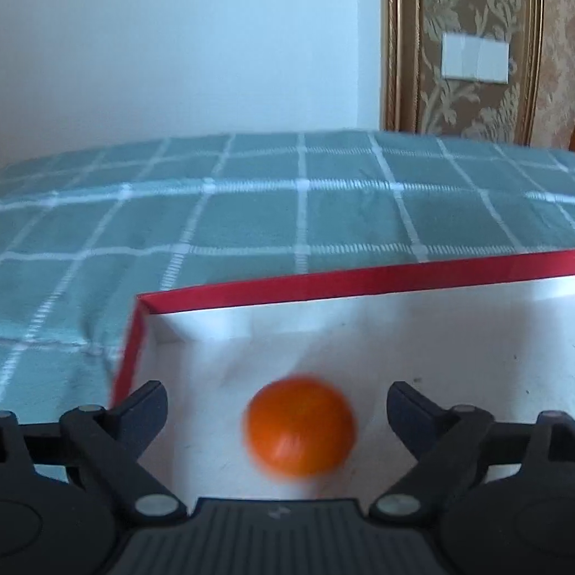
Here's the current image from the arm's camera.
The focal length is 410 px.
<question>Quick check: is the orange located at <301, 427> more than 20 millimeters wide?</question>
<answer>yes</answer>
<question>From where the camera sits, is the orange located at <301, 427> farther or closer than the red box located at <367, 278>?</question>
<answer>closer</answer>
<question>To drag the red box located at <367, 278> across to the orange located at <301, 427>, does it go up or down in the image?</question>
<answer>down</answer>
